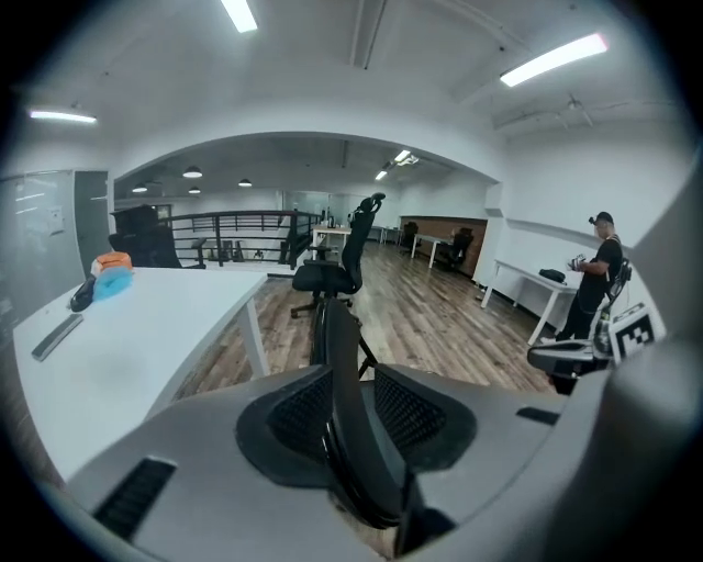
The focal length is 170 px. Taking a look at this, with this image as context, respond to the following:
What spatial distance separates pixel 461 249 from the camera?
3573 millimetres

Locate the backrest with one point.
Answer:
(333, 361)

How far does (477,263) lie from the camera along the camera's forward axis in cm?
326.9

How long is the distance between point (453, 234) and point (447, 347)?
3824 millimetres

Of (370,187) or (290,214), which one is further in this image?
(370,187)

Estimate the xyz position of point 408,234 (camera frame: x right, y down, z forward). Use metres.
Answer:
(1.873, -1.762, 5.535)

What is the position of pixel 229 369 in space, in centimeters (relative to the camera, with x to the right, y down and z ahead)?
(-87.7, 59.5, 91.9)

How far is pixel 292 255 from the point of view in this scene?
265.4cm

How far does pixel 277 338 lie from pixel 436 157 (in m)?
3.53

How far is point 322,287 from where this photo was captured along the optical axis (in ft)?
4.24

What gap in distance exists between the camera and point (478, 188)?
318.1cm

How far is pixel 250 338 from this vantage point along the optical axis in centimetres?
55.1

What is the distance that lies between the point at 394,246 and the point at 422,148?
14.544 feet

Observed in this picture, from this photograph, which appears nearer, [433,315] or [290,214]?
[433,315]

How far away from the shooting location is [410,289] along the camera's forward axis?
265.4cm

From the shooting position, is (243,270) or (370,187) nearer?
(243,270)

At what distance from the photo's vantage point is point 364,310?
6.166 ft

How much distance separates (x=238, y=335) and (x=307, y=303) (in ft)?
2.64
